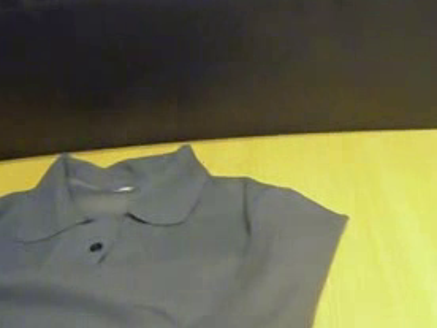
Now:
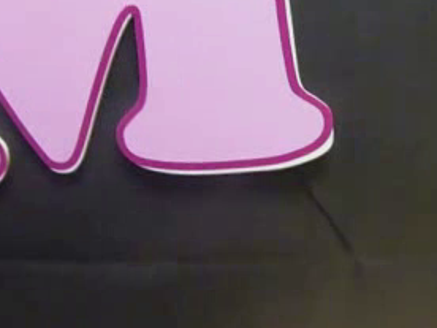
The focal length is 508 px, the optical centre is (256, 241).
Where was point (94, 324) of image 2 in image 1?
[129, 52]
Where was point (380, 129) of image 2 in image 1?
out of view
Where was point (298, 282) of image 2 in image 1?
[292, 8]
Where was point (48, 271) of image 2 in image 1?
[95, 9]
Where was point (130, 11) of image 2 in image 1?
out of view
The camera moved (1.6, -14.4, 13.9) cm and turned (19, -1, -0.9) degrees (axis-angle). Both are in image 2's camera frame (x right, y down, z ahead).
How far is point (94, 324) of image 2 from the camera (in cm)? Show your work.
Match in image 1: (129, 52)
Lens distortion: too large to triangulate
Depth by eye ≈ 44.1 cm
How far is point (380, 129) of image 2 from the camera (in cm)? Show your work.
Match in image 1: out of view, so can't triangulate
Depth by eye ≈ 34.4 cm
